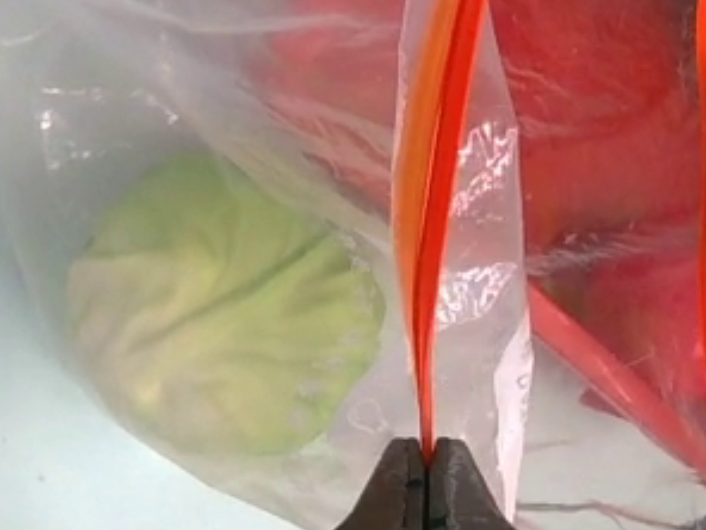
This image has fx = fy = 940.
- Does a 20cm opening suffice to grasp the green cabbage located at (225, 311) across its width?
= Yes
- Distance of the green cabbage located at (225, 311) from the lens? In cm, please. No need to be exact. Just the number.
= 31
